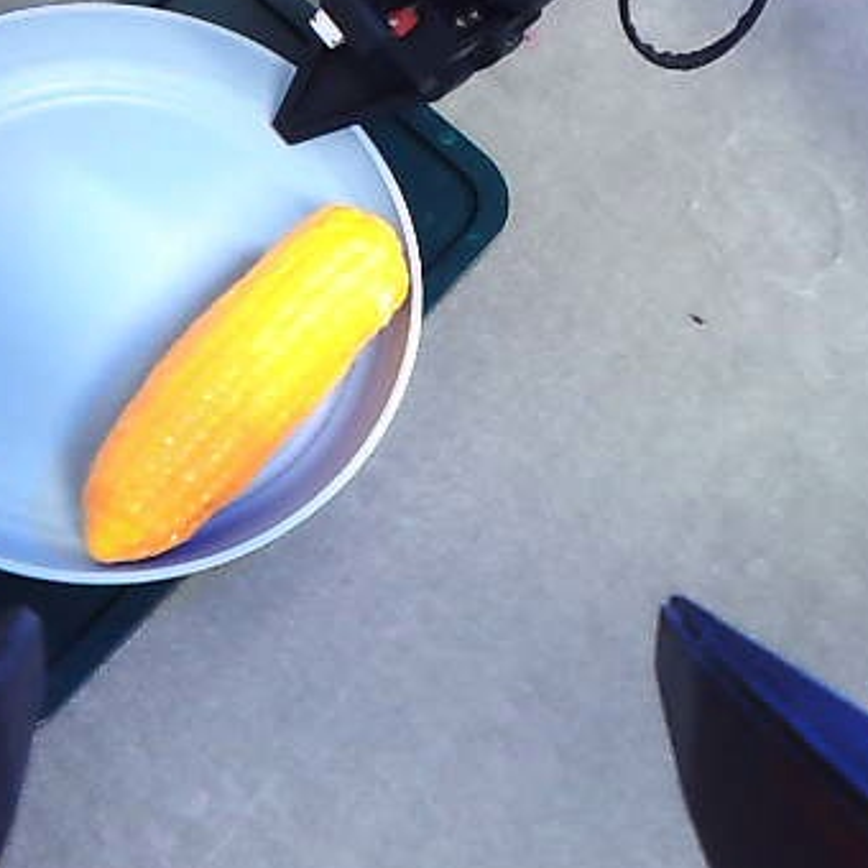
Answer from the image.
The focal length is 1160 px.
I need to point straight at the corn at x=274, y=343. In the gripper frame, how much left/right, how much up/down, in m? Go 0.025 m left and 0.049 m down.
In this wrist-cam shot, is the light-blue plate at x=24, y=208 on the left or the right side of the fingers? Left, judging by the image.
